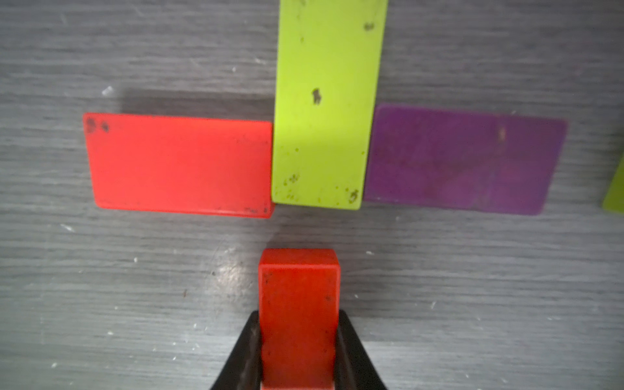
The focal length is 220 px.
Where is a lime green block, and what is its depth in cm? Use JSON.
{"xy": [330, 31], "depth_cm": 6.0}
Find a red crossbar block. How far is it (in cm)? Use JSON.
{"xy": [193, 165], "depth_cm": 7.1}
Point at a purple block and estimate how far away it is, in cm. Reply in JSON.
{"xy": [447, 159], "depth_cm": 6.8}
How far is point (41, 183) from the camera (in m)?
0.09
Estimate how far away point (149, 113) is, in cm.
8.0
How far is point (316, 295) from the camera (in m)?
0.08
